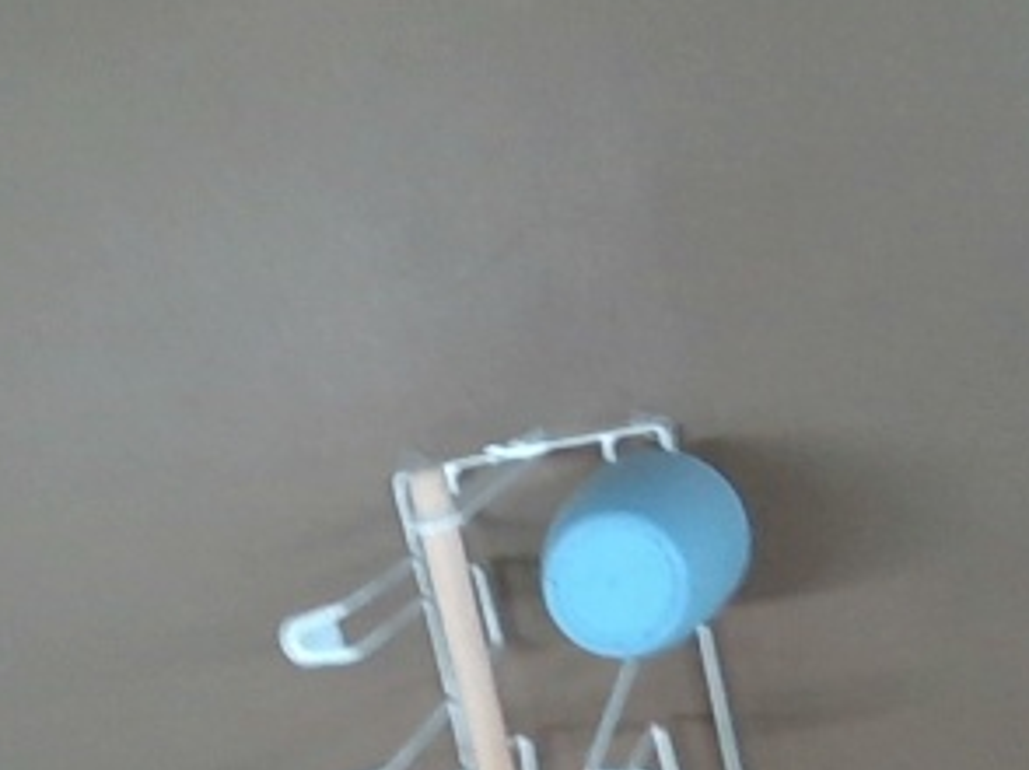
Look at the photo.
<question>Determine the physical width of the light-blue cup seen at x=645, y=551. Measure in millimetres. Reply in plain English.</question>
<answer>To fit around the light-blue cup seen at x=645, y=551, the fingers should spread 68mm.</answer>
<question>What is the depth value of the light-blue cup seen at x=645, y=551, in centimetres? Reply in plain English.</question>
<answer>The light-blue cup seen at x=645, y=551 sits 47.6cm from the camera.</answer>
